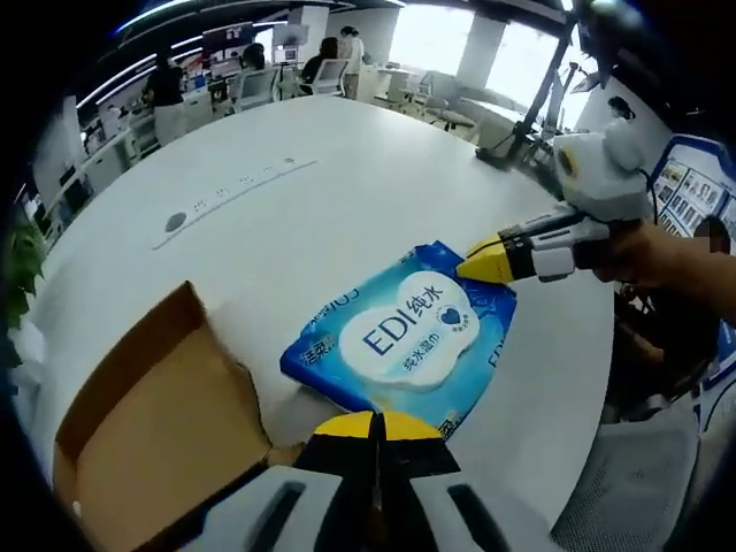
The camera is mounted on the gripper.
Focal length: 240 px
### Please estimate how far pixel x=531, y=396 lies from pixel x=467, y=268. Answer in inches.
5.7 inches

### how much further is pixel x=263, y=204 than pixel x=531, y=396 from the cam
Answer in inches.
3.4 inches

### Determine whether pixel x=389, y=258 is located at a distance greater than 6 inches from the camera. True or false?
true

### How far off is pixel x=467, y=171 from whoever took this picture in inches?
16.3 inches

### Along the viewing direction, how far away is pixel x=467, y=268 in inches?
7.4 inches

